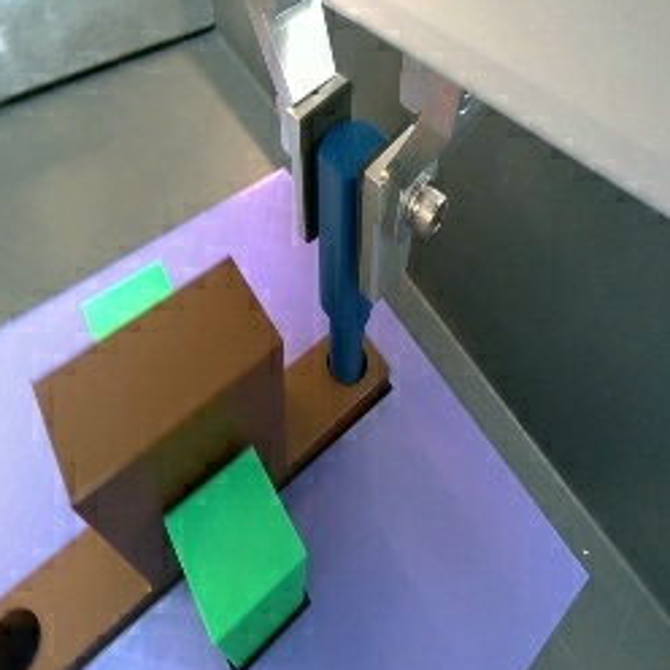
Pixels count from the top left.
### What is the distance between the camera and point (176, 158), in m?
0.345 m

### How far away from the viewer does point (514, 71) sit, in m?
0.065 m

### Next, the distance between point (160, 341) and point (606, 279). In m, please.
0.212 m

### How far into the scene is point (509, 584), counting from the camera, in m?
0.173 m

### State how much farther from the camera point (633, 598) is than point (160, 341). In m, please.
0.110 m

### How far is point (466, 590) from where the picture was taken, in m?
0.171 m

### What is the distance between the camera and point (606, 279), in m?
0.214 m

